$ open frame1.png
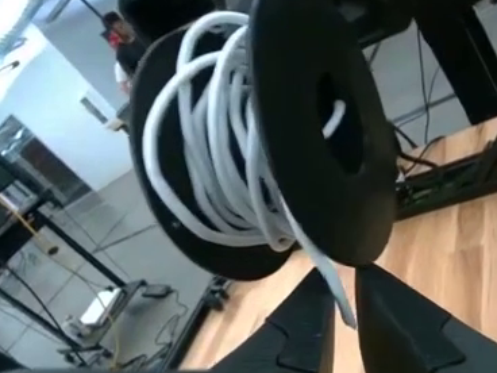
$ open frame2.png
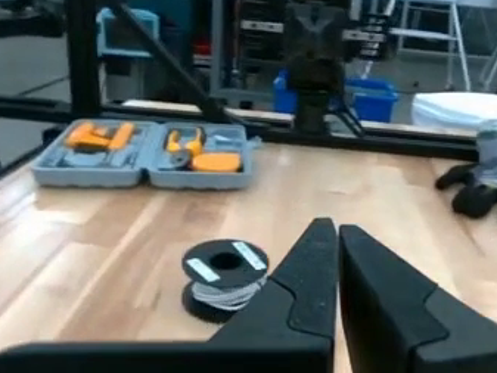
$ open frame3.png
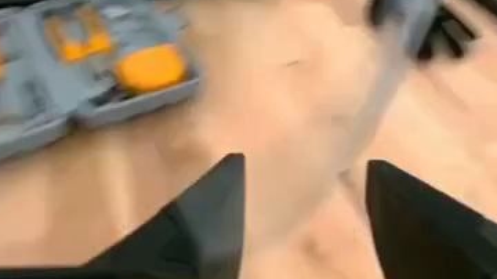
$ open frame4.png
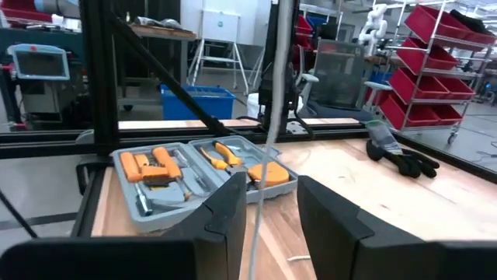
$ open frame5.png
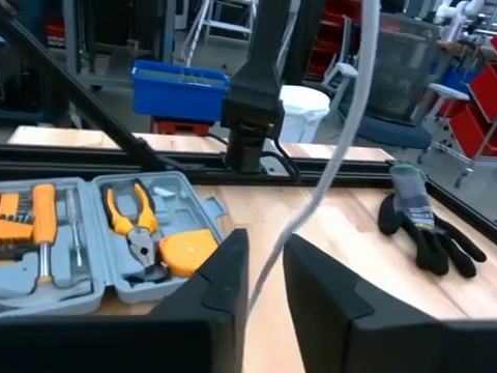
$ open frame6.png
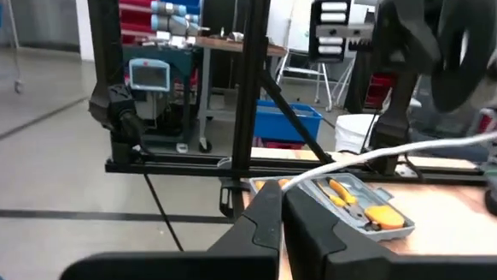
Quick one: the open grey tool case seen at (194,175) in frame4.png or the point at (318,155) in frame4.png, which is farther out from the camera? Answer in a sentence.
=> Checking the point at (318,155) in frame4.png against the open grey tool case seen at (194,175) in frame4.png, the farther from the camera turns out to be the point at (318,155) in frame4.png.
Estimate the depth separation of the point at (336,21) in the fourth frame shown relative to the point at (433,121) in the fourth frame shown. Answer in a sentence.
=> The point at (336,21) in the fourth frame shown is more remote from the camera than the point at (433,121) in the fourth frame shown by 1687 millimetres.
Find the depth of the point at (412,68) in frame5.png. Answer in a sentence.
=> Judging by eye, the point at (412,68) in frame5.png is 2184 millimetres from the camera.
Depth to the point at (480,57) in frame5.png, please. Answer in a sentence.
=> The estimated depth of the point at (480,57) in frame5.png from the camera is 2843 millimetres.
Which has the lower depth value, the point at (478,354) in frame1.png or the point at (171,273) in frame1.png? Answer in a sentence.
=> In the depth comparison of the point at (478,354) in frame1.png and the point at (171,273) in frame1.png, the closer one is the point at (478,354) in frame1.png.
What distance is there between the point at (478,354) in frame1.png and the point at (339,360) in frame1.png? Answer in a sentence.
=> The distance separating the point at (478,354) in frame1.png and the point at (339,360) in frame1.png is roughly 482 millimetres.
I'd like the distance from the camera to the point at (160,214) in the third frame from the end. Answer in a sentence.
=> Relative to the camera, the point at (160,214) in the third frame from the end sits at a depth of 282 millimetres.
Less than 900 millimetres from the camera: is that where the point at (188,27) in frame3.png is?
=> Yes.
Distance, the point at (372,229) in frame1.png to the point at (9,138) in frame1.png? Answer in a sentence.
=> The point at (372,229) in frame1.png and the point at (9,138) in frame1.png sit about 5443 millimetres from each other.
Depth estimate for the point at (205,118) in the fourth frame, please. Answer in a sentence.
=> The point at (205,118) in the fourth frame is at a depth of 503 millimetres.
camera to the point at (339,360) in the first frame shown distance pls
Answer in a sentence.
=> The point at (339,360) in the first frame shown has a depth from the camera of 497 millimetres.
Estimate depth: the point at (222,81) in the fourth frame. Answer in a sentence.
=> Measured from the camera, the point at (222,81) in the fourth frame is 4723 millimetres away.
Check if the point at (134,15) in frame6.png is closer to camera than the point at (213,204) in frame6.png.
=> No.
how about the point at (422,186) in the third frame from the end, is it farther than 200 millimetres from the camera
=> Yes.
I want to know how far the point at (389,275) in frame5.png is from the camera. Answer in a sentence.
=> The camera is separated from the point at (389,275) in frame5.png by 407 millimetres.
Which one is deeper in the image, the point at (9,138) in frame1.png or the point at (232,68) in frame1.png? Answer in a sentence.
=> Checking the point at (232,68) in frame1.png against the point at (9,138) in frame1.png, the farther from the camera turns out to be the point at (9,138) in frame1.png.
